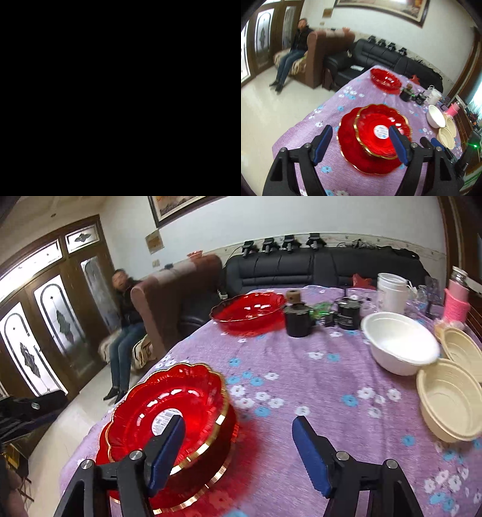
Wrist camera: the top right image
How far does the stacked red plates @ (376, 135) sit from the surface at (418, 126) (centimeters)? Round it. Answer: 25 cm
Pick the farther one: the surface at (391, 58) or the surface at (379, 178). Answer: the surface at (391, 58)
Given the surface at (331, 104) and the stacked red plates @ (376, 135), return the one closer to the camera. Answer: the stacked red plates @ (376, 135)
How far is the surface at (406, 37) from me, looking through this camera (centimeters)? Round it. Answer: 120 cm
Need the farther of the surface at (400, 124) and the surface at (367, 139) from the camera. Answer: the surface at (400, 124)
